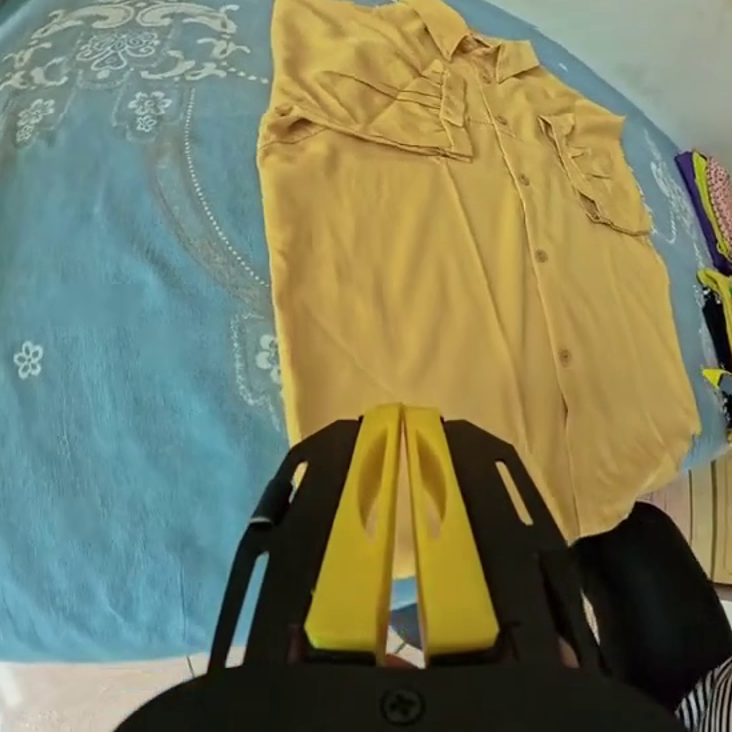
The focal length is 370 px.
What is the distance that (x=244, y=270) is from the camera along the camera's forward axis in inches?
9.31

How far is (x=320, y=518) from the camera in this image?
0.080m

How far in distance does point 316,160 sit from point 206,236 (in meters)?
0.106

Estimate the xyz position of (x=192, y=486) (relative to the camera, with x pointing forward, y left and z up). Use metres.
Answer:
(0.193, 0.099, -0.064)

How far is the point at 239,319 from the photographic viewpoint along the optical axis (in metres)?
0.227

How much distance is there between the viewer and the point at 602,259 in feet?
1.349

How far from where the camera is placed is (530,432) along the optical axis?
0.289m

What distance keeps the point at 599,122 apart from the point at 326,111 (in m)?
0.526

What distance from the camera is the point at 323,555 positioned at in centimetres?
7.1

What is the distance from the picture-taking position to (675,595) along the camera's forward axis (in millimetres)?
272

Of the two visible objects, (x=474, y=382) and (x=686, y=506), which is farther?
(x=686, y=506)

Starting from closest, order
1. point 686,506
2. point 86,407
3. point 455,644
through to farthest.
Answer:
point 455,644 < point 86,407 < point 686,506

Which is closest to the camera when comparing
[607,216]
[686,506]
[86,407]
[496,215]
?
[86,407]

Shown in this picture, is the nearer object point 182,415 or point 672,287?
point 182,415

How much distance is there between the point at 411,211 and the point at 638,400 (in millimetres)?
339

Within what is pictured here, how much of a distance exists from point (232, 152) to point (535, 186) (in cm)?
31.9

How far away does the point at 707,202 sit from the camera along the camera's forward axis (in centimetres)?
69.6

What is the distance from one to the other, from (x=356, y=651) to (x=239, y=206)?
26.6 cm

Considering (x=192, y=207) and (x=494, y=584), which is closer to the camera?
(x=494, y=584)

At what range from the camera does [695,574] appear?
11.40 inches

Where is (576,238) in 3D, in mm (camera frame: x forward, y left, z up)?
(397, -247, 162)

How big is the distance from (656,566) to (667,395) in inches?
9.24

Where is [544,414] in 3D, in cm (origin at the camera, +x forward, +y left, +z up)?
(30.3, -15.7, -3.9)
